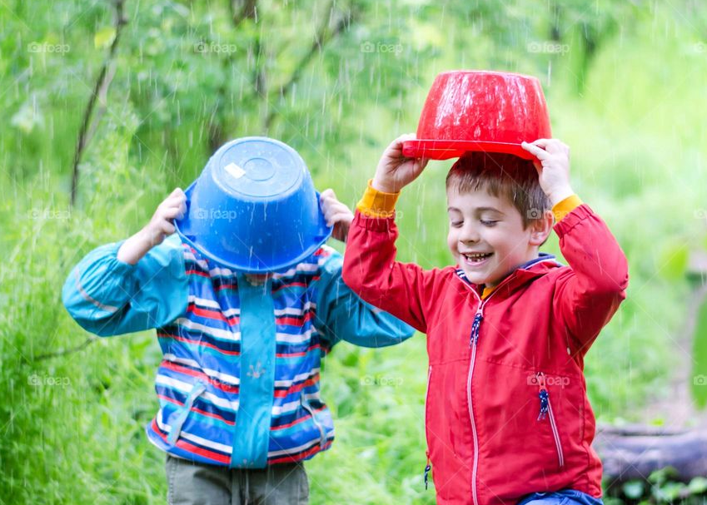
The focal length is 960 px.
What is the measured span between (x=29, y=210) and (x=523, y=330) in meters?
2.32

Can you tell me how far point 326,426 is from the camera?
9.78 ft

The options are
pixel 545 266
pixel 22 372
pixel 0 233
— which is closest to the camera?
pixel 545 266

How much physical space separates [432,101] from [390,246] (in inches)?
16.9

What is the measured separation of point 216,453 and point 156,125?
8.44ft

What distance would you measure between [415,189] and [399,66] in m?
1.37

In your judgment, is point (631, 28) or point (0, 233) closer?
point (0, 233)

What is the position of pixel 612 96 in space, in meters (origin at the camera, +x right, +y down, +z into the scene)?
(2.84, -1.71, 10.46)

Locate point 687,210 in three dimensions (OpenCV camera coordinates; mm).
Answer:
(2854, -363, 8160)

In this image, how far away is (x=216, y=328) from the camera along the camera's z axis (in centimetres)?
287

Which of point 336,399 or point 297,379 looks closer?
point 297,379

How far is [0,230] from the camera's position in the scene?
4482mm

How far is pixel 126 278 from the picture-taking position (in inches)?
112

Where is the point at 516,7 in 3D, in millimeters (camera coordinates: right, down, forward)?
(985, -1483, 5775)

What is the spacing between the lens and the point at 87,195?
4081 millimetres

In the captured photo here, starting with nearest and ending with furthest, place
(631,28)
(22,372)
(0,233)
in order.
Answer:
(22,372) < (0,233) < (631,28)

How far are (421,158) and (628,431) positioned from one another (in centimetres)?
272

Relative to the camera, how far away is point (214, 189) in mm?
2872

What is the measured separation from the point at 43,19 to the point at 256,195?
2680 mm

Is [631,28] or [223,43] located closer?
[223,43]

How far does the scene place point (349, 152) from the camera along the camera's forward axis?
5.82m

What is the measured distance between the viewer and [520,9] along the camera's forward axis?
5806mm

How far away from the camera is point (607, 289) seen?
2.27 metres
